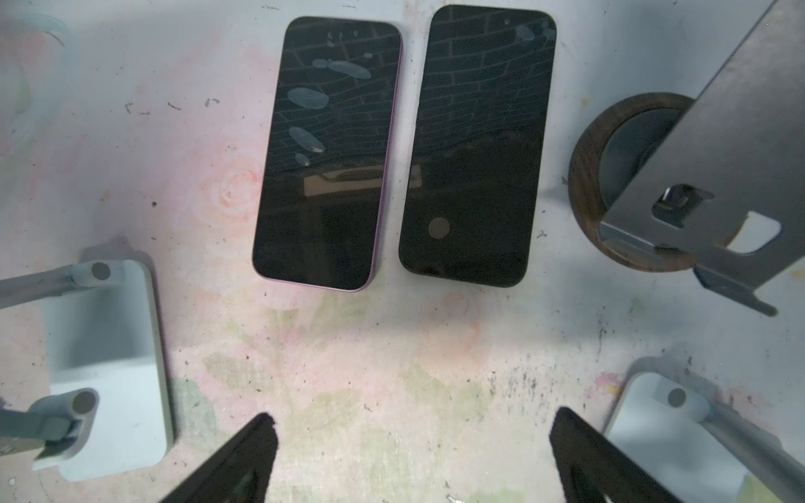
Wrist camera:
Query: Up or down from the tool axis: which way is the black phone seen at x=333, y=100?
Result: up
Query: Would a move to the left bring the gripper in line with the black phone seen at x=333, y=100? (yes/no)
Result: yes
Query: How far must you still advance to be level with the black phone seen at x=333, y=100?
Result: 13 centimetres
